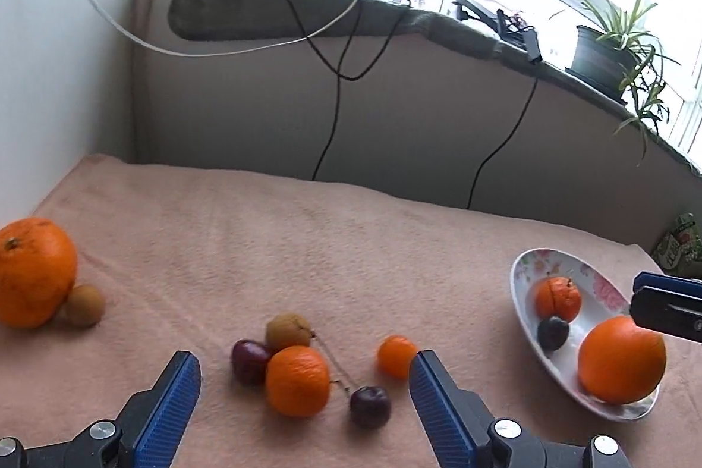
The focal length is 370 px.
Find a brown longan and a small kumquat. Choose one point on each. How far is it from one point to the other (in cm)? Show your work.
Brown longan: pixel (289, 333), depth ≈ 19.7 cm
Small kumquat: pixel (397, 357), depth ≈ 20.0 cm
Offset in the image plane ≈ 6.3 cm
Depth offset = 20.0 − 19.7 = 0.3 cm
Distance = √(offset in the image plane² + depth offset²) = √(6.3² + 0.3²) = 6.3 cm
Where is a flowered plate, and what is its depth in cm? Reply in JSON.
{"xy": [526, 276], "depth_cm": 26.6}
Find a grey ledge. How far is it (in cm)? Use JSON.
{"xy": [372, 21], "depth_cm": 36.4}
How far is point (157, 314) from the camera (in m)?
0.212
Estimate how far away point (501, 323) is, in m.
0.255
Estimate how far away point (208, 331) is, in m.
0.210
